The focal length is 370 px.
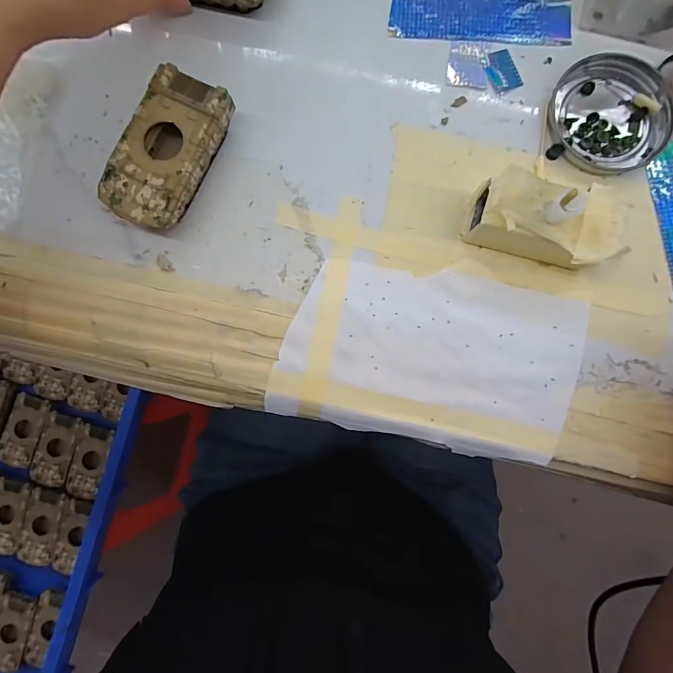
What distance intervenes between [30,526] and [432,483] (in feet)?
1.739

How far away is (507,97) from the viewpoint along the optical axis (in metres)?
0.254

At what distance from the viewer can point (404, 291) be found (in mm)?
242

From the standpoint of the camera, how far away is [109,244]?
25.0cm

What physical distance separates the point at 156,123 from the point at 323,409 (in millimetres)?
207

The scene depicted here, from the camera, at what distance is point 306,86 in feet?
0.840

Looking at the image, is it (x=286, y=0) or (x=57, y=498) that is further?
(x=57, y=498)

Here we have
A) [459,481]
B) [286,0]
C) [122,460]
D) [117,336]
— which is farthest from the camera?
[122,460]

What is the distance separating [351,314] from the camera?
24.1 cm

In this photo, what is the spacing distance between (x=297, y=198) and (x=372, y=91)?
91 mm

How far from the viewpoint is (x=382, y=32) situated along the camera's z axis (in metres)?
0.259

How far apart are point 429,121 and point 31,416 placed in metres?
0.604

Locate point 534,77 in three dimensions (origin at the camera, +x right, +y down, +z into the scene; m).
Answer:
(0.135, -0.176, 0.253)

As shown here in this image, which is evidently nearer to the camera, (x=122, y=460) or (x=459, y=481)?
(x=459, y=481)

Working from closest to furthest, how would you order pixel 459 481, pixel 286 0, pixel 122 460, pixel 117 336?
pixel 117 336, pixel 286 0, pixel 459 481, pixel 122 460

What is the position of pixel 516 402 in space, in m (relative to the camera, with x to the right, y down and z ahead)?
(0.113, 0.042, 0.234)

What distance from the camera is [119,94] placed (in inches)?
10.21

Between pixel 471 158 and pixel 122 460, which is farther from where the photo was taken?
pixel 122 460

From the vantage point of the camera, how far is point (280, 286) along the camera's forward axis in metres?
0.245

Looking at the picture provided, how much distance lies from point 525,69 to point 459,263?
144 mm

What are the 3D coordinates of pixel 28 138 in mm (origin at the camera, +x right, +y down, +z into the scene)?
(-211, -135, 253)

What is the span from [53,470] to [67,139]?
44.7 cm

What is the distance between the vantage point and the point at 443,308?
241mm
